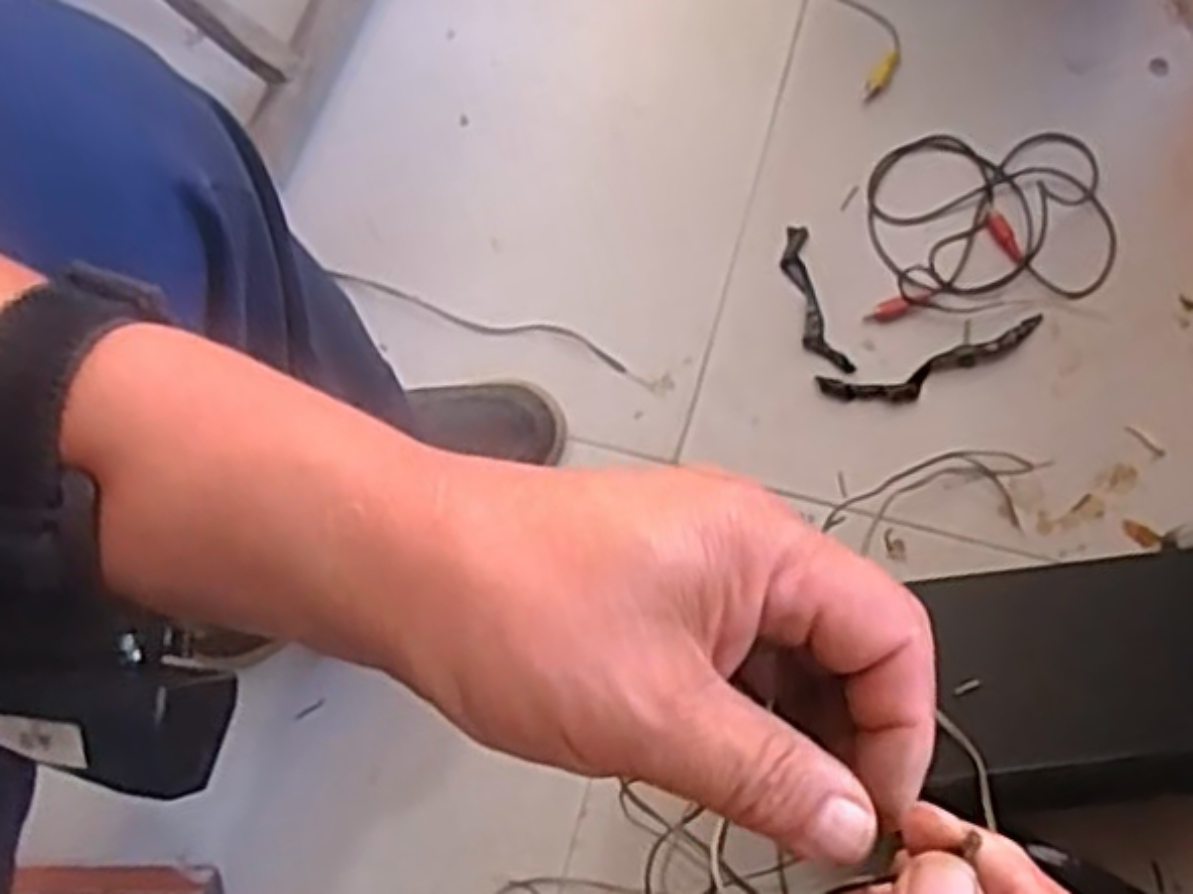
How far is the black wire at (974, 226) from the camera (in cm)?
80.8
